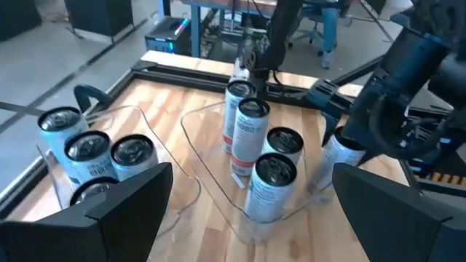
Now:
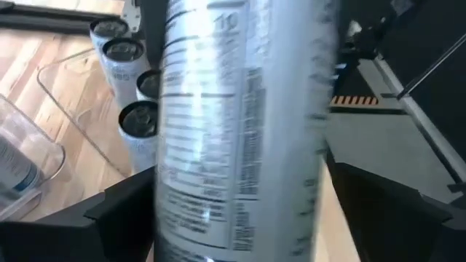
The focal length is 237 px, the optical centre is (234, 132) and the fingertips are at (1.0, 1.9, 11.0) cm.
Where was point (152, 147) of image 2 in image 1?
[279, 196]
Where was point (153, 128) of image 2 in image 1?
[285, 180]
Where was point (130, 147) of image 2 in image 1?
[259, 191]
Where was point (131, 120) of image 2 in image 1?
[265, 168]
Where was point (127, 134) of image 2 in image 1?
[262, 179]
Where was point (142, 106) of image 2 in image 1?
[273, 157]
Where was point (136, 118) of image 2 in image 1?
[269, 167]
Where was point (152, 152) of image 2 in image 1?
[276, 200]
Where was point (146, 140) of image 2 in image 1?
[278, 188]
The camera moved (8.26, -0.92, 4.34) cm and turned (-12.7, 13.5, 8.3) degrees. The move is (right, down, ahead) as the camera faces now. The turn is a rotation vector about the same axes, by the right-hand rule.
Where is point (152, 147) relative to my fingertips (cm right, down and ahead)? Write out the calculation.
In image 1: (279, 196)
Lens distortion: small
Without the rotation = (279, 196) rotated by (12.7, -13.5, -8.3) degrees = (227, 138)
Disparity in x = 227 - 152 = 75 px
Pixels from centre = 227 - 234 = -7 px
Depth = (focal length * move right - pixels from centre * move ahead) / disparity = (237 * 8.26 - (-7) * 4.34) / 75 = (1957.62 - (-30.38)) / 75 = 1988 / 75 = 26.5 cm
Right of the camera = (x - centre x) * depth / focal length = (152 - 234) * 26.5 / 237 = -9.2 cm
Down from the camera = (y - centre y) * depth / focal length = (147 - 132) * 26.5 / 237 = 1.7 cm
From the fingertips = (right, down, depth) - fingertips = (-9.2, 1.7, 26.5) - (1.0, 1.9, 11.0) = (-10.2, -0.2, 15.5) cm
Between the fingers? no
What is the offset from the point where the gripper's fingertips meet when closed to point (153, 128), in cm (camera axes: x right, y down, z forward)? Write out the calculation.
In image 1: (285, 180)
Lens distortion: small
Without the rotation = (285, 180) rotated by (12.7, -13.5, -8.3) degrees = (230, 123)
Disparity in x = 230 - 153 = 77 px
Pixels from centre = 230 - 234 = -4 px
Depth = (focal length * move right - pixels from centre * move ahead) / disparity = (237 * 8.26 - (-4) * 4.34) / 77 = (1957.62 - (-17.36)) / 77 = 1974.98 / 77 = 25.6 cm
Right of the camera = (x - centre x) * depth / focal length = (153 - 234) * 25.6 / 237 = -8.7 cm
Down from the camera = (y - centre y) * depth / focal length = (128 - 132) * 25.6 / 237 = -0.4 cm
From the fingertips = (right, down, depth) - fingertips = (-8.7, -0.4, 25.6) - (1.0, 1.9, 11.0) = (-9.7, -2.3, 14.6) cm
Between the fingers? no
